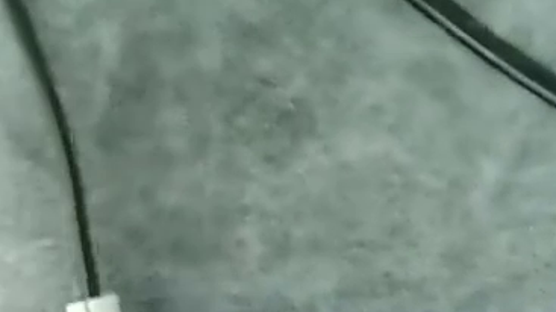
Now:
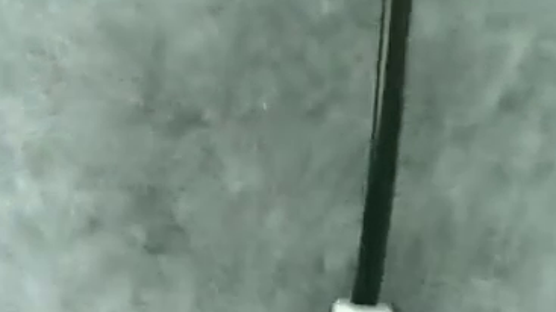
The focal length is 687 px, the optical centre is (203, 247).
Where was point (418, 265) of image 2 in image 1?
[128, 265]
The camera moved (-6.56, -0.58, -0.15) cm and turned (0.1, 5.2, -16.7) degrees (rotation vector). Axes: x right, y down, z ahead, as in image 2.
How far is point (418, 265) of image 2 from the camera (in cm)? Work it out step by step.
Same point in image 1: (128, 265)
Lens distortion: small
With the camera's turn undone = (128, 265) rotated by (-0.1, -5.2, 16.7) degrees = (63, 235)
Disparity in x = 63 - 418 = -355 px
Pixels from centre = 63 - 203 = -140 px
Depth = (focal length * move right - pixels from centre * move ahead) / disparity = (687 * (-6.56) - (-140) * (-0.15)) / (-355) = (-4506.72 - 21) / (-355) = -4527.72 / (-355) = 12.8 cm
